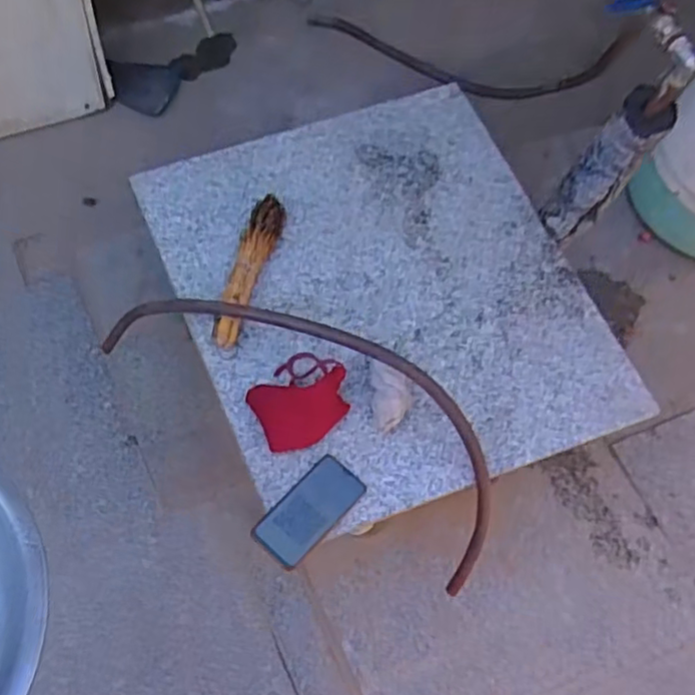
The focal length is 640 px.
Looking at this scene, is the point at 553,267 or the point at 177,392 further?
the point at 177,392

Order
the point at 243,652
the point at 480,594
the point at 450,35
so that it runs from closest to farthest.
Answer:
1. the point at 243,652
2. the point at 480,594
3. the point at 450,35

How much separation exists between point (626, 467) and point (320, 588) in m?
0.71

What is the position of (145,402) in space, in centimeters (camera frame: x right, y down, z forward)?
(-44.6, 12.5, 134.8)

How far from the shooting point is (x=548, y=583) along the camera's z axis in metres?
1.31

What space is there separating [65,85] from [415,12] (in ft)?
3.87

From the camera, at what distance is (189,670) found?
1.08 meters

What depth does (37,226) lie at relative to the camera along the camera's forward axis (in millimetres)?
1573

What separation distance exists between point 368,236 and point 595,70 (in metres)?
1.22

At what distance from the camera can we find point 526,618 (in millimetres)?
1262

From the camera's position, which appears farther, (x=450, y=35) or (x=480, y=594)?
(x=450, y=35)

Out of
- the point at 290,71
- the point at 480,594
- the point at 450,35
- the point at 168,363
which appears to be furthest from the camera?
the point at 450,35

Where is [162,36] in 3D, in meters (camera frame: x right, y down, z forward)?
(-0.527, -0.820, 1.877)

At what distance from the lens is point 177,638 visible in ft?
3.62

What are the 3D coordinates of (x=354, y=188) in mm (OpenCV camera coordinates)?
(-5, -250, 1176)

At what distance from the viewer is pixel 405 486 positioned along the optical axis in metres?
0.92

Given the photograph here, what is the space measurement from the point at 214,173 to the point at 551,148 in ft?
3.43

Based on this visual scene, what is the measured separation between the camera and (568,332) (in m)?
1.11

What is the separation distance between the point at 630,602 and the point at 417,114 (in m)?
1.03

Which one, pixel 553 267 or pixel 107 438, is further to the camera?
pixel 107 438

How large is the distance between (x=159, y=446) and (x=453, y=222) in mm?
704

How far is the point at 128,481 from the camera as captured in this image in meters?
1.25

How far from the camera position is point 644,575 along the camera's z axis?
4.512 ft
